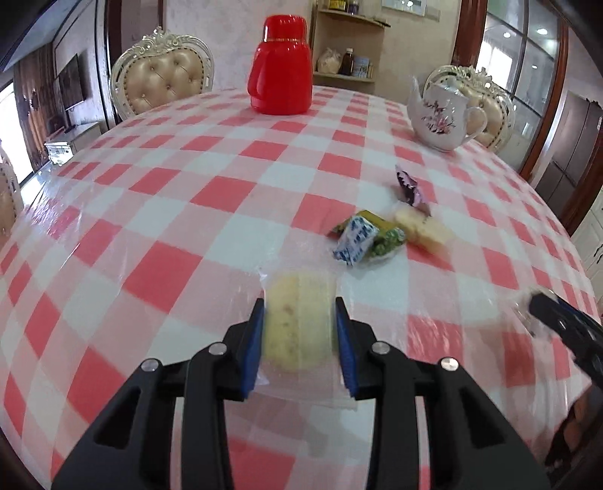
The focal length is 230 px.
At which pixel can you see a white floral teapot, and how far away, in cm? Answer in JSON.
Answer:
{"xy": [441, 115], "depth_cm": 33.9}

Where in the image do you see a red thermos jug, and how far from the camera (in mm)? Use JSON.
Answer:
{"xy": [283, 66], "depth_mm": 348}

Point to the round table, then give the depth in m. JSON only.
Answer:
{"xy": [151, 211], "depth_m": 0.208}

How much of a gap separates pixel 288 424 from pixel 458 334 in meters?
0.143

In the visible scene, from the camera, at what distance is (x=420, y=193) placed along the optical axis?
8.86 inches

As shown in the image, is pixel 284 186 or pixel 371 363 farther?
pixel 284 186

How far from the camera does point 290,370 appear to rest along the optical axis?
104 mm

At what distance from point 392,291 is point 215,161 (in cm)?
26.0

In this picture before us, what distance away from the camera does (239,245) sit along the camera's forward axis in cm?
18.7

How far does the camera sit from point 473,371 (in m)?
0.122

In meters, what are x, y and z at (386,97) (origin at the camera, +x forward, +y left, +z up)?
(1.062, -0.492, 0.858)

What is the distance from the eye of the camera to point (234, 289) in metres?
0.160

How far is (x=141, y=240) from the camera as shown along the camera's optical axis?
18.1 cm

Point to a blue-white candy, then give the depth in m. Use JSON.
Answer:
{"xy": [356, 241], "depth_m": 0.168}

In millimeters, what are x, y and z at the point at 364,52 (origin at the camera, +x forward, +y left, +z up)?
(879, -341, 1043)

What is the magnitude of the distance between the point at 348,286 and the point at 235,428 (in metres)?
0.126

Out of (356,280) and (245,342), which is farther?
(356,280)

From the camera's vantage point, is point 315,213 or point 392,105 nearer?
point 315,213

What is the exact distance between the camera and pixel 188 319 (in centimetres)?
14.0

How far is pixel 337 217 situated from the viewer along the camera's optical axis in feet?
0.727

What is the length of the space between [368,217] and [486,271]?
0.151 meters
